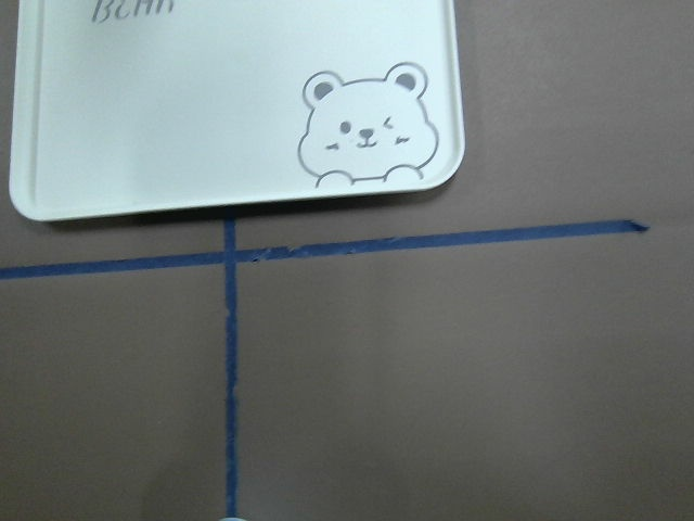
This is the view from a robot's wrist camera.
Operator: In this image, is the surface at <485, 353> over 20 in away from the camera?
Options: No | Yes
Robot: No
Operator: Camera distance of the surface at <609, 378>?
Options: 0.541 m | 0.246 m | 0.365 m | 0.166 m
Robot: 0.365 m
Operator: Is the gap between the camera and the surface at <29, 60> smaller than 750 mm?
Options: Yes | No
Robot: Yes
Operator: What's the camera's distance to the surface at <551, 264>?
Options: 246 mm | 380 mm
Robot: 380 mm
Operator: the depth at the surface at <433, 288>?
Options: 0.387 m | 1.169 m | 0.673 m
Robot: 0.387 m
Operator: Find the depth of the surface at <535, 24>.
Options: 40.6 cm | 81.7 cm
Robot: 40.6 cm
